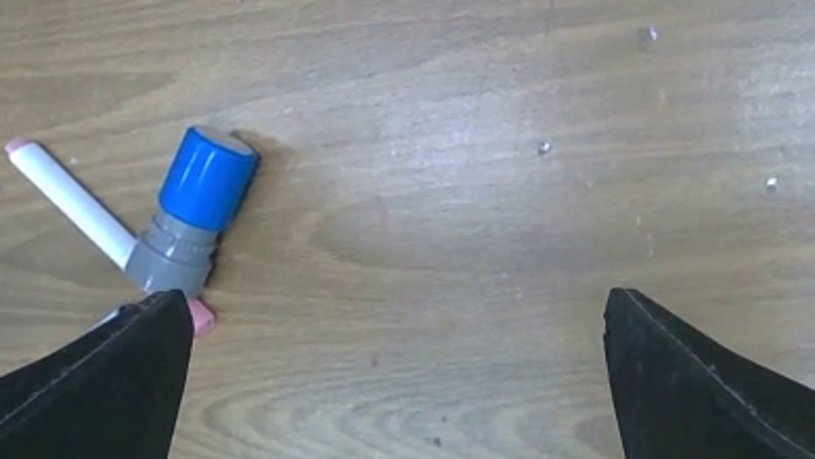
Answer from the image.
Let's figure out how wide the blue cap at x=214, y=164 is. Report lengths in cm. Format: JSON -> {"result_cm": 2.8}
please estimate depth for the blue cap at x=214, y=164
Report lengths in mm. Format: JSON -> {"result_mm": 294}
